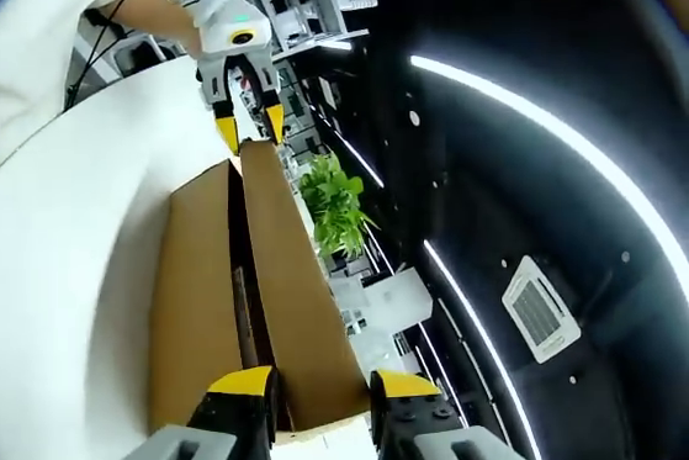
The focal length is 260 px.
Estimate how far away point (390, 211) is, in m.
5.265
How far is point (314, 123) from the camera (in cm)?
511.9
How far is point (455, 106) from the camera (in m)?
2.201
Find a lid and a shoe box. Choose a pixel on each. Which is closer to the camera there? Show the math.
Lid: at (289, 286), depth ≈ 14.6 cm
Shoe box: at (190, 311), depth ≈ 17.1 cm
Depths: 14.6 < 17.1
Closer to the camera: lid
